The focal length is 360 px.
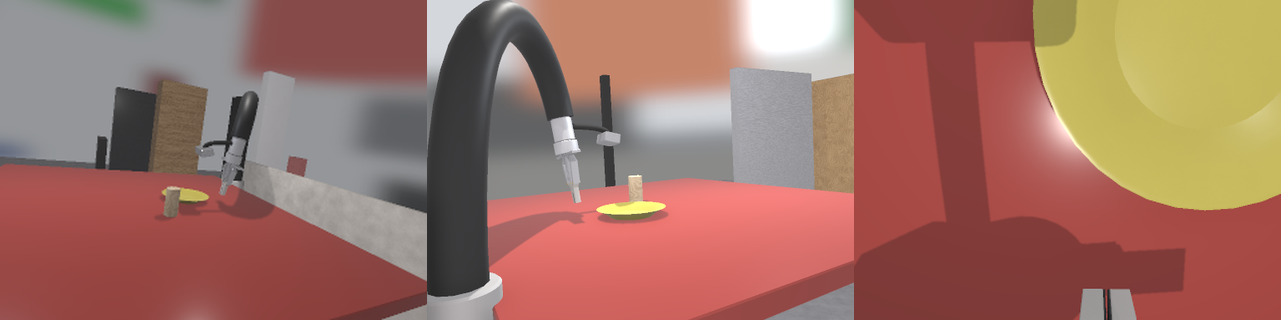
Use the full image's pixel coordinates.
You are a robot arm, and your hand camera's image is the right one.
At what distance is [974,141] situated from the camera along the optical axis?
169mm

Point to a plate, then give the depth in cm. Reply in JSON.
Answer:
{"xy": [1202, 67], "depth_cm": 16.3}

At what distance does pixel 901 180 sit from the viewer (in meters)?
0.171

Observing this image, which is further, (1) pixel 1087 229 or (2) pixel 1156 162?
(1) pixel 1087 229

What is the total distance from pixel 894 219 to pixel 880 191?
15 millimetres

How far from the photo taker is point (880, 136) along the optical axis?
166mm

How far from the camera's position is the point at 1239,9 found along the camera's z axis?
0.158 m

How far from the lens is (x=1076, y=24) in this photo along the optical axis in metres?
0.147

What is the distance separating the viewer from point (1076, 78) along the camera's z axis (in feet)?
0.495

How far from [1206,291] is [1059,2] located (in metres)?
0.168

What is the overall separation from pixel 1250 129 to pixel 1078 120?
0.086m

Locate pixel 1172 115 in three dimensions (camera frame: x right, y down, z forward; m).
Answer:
(0.050, -0.021, 0.168)

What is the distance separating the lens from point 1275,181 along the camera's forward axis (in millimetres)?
164

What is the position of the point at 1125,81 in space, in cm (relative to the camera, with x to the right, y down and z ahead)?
(2.6, -3.6, 16.2)

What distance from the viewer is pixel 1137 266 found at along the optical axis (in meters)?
0.191

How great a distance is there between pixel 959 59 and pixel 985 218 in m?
0.076
